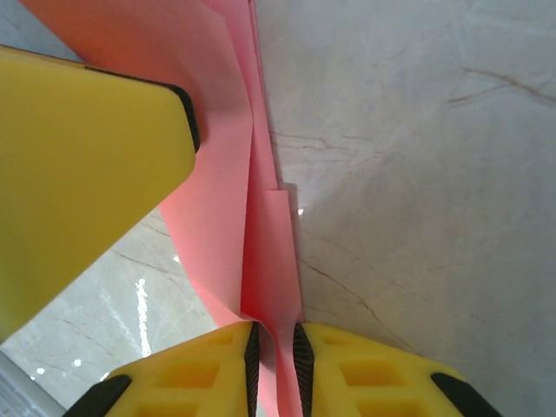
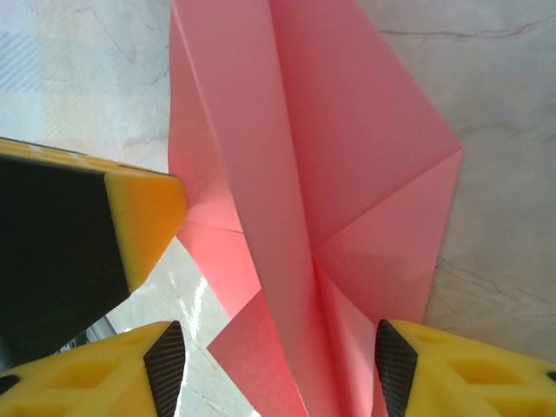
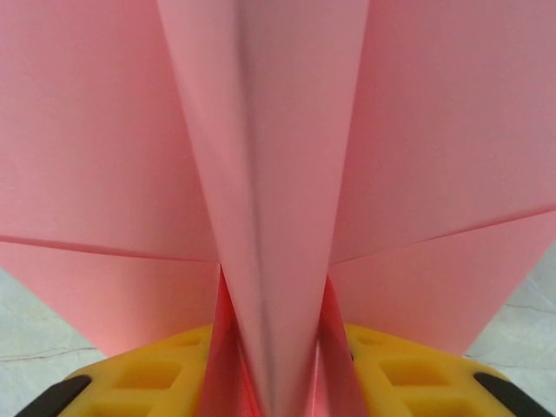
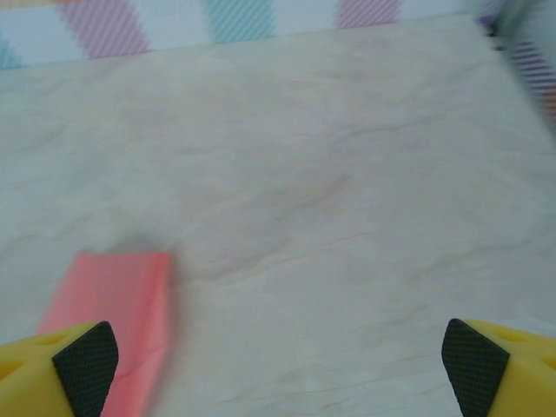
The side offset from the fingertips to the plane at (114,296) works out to 15.1 centimetres left.
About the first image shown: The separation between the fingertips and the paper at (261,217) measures 3.5 centimetres.
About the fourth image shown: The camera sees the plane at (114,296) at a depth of 31.5 centimetres.
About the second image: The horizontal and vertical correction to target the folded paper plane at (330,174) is 1.5 centimetres right and 3.7 centimetres up.
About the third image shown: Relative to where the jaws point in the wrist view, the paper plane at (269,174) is 4.5 centimetres up.
